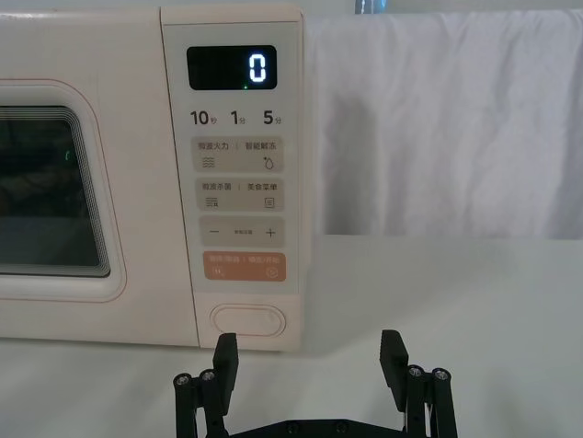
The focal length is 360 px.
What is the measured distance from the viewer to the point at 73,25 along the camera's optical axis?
0.209 metres

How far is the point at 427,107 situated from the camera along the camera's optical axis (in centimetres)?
54.7

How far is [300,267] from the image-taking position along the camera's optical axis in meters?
0.259

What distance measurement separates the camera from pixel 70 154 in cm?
24.3

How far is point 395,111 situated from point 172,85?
0.415m

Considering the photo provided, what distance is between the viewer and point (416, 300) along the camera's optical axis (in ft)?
1.232

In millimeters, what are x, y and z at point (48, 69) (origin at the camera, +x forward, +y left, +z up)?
(219, 148, 91)

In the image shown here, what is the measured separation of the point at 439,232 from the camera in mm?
615

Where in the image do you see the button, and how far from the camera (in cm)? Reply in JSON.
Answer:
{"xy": [249, 320], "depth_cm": 27.5}

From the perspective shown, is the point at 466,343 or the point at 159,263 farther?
the point at 466,343

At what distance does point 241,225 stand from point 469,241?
38.9 centimetres

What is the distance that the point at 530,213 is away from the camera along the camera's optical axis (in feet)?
1.941

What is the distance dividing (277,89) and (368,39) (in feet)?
1.232

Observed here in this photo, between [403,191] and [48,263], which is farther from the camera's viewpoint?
[403,191]

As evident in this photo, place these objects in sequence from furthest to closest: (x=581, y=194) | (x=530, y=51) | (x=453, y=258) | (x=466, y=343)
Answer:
1. (x=581, y=194)
2. (x=530, y=51)
3. (x=453, y=258)
4. (x=466, y=343)

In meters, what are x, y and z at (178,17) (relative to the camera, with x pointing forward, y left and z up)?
(0.204, 0.064, 0.114)

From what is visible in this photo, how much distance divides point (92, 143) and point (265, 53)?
5.00 inches

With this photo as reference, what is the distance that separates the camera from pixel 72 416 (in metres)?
0.243
